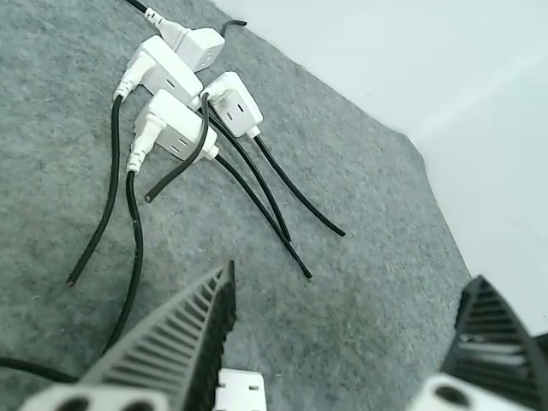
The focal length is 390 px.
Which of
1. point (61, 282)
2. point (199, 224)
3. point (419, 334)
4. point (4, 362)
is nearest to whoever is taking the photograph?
point (4, 362)

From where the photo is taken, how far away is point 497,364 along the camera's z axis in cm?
7.5

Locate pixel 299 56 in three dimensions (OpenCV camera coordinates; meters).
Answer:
(0.037, -0.207, 0.533)

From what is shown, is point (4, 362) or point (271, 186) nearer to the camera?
point (4, 362)

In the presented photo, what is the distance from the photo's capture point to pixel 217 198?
286 millimetres

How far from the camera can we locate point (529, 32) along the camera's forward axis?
0.604 metres

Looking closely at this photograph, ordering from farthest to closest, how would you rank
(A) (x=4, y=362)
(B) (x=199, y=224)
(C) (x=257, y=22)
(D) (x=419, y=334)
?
(C) (x=257, y=22), (D) (x=419, y=334), (B) (x=199, y=224), (A) (x=4, y=362)

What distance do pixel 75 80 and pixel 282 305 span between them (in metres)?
0.203

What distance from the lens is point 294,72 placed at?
512 mm

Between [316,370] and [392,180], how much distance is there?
384 mm

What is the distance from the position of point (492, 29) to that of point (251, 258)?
21.73 inches

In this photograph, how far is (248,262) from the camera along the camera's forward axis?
275mm

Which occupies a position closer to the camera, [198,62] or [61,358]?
[61,358]

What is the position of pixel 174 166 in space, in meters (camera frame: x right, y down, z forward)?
(-0.069, -0.028, 0.270)

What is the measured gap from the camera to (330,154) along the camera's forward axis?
471 millimetres

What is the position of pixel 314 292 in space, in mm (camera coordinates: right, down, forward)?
(35, 70, 314)

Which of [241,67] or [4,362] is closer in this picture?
[4,362]

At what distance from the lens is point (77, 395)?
73 mm

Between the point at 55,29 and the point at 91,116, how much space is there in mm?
69

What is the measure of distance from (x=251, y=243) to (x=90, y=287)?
0.123 meters

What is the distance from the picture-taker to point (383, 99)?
64.7 cm

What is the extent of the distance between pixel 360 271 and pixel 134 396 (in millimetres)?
335

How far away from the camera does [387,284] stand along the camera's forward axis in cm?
41.3
